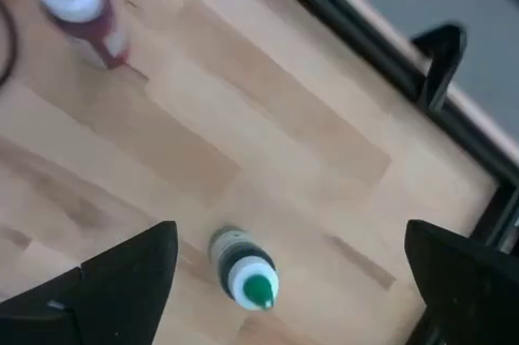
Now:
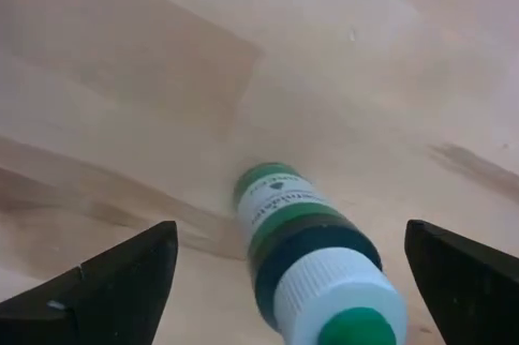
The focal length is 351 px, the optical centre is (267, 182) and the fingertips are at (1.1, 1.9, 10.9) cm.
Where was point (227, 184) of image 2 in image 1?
[207, 234]
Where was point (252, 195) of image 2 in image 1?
[224, 240]
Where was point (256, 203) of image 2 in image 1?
[222, 242]
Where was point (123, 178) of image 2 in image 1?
[151, 219]
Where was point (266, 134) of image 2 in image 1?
[235, 210]
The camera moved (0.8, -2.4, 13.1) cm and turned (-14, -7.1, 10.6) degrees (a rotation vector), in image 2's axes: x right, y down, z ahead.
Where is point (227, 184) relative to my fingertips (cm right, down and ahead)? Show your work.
Match in image 1: (207, 234)
Lens distortion: small
Without the rotation = (207, 234) rotated by (14, 7.1, -10.6) degrees = (254, 154)
Shift in y = 154 - 184 = -30 px
Pixels from centre = 154 - 182 = -28 px
Depth = (focal length * move down - pixels from centre * move ahead) / shift = (351 * (-2.4) - (-28) * 13.1) / (-30) = (-842.4 - (-366.8)) / (-30) = -475.6 / (-30) = 15.9 cm
Right of the camera = (x - centre x) * depth / focal length = (227 - 267) * 15.9 / 351 = -1.8 cm
Down from the camera = (y - centre y) * depth / focal length = (184 - 182) * 15.9 / 351 = 0.1 cm
From the fingertips = (right, down, depth) - fingertips = (-1.8, 0.1, 15.9) - (1.1, 1.9, 10.9) = (-2.9, -1.8, 5.0) cm
Between the fingers? no
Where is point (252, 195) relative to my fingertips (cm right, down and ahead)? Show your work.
Match in image 1: (224, 240)
Lens distortion: small
Without the rotation = (224, 240) rotated by (14, 7.1, -10.6) degrees = (271, 157)
Shift in y = 157 - 195 = -38 px
Pixels from centre = 157 - 182 = -25 px
Depth = (focal length * move down - pixels from centre * move ahead) / shift = (351 * (-2.4) - (-25) * 13.1) / (-38) = (-842.4 - (-327.5)) / (-38) = -514.9 / (-38) = 13.5 cm
Right of the camera = (x - centre x) * depth / focal length = (252 - 267) * 13.5 / 351 = -0.6 cm
Down from the camera = (y - centre y) * depth / focal length = (195 - 182) * 13.5 / 351 = 0.5 cm
From the fingertips = (right, down, depth) - fingertips = (-0.6, 0.5, 13.5) - (1.1, 1.9, 10.9) = (-1.7, -1.4, 2.6) cm
Between the fingers? no
